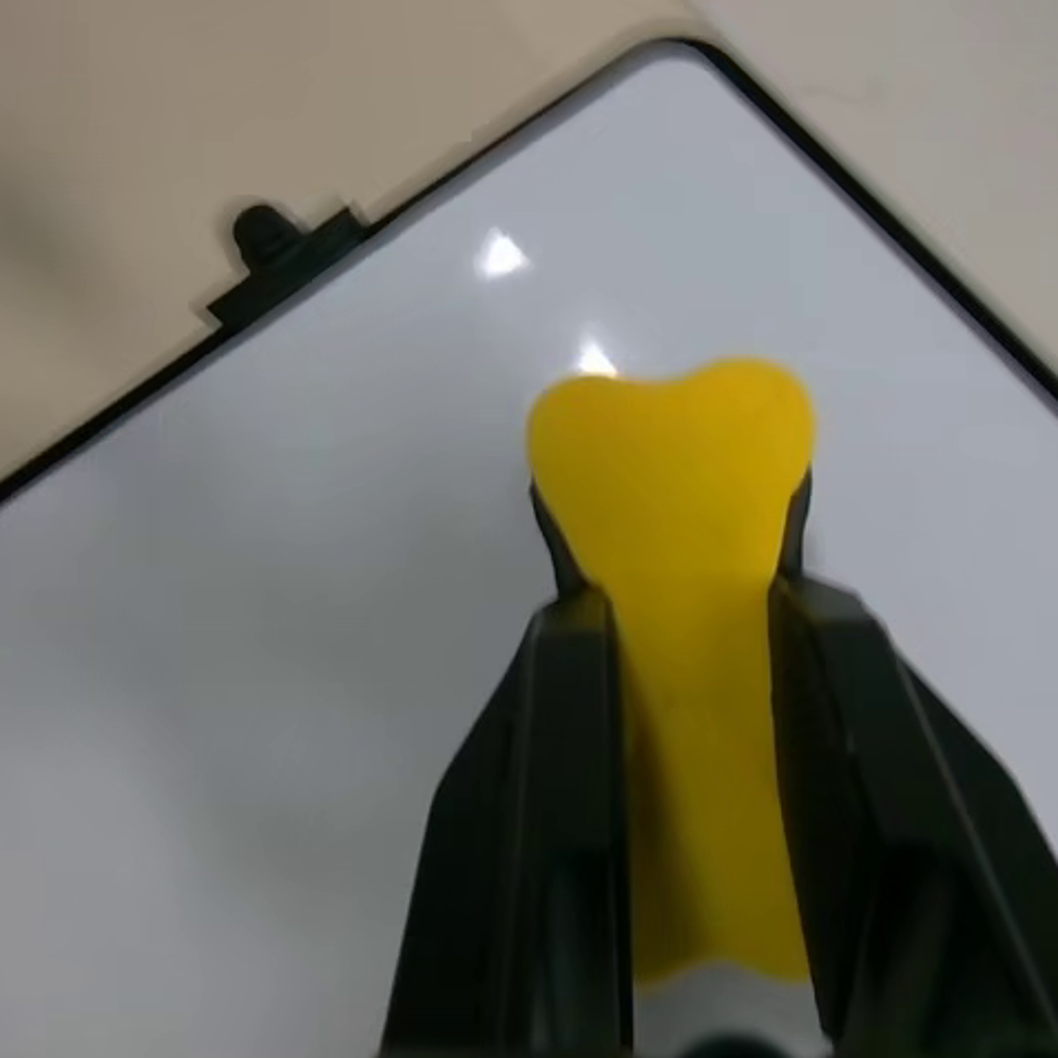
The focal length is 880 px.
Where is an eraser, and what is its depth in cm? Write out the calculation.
Pixel: (673, 499)
Opposite edges: (670, 380), (678, 973)
Size in pixels = sqrt((678 - 670)**2 + (973 - 380)**2) = 593 px
Physical size ~ 6.8 cm
Distance = focal length * physical size / size in pixels = 880 * 6.8 / 593 = 10.1 cm
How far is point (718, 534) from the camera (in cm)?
10.0
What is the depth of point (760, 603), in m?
0.098
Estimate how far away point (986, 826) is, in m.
0.065
